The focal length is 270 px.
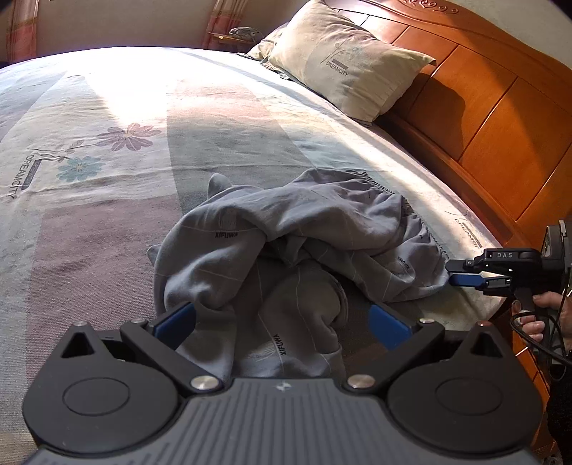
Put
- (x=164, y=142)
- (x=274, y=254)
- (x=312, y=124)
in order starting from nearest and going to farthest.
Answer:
(x=274, y=254)
(x=164, y=142)
(x=312, y=124)

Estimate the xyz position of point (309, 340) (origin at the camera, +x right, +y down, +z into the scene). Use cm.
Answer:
(2.1, 7.8, 20.2)

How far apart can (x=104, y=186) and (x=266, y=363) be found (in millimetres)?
276

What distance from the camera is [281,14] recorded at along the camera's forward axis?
65.68 inches

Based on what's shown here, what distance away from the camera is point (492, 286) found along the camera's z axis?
1.021ft

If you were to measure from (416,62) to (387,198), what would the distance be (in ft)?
2.018

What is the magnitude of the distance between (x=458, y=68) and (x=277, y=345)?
0.978 metres

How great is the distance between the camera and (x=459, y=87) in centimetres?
61.3

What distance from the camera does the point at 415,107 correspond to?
0.754 meters

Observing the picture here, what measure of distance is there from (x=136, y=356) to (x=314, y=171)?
39.0 centimetres

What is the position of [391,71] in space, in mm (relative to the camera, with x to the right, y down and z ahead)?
(347, -543, 672)

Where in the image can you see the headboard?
(501, 118)

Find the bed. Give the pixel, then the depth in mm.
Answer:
(107, 200), 259 mm

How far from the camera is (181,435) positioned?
0.137 ft

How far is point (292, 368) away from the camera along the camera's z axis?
0.179 metres

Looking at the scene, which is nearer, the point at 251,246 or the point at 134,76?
the point at 251,246

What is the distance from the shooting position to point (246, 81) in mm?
758

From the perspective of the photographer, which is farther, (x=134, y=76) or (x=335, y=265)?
(x=134, y=76)

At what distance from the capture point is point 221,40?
4.664ft
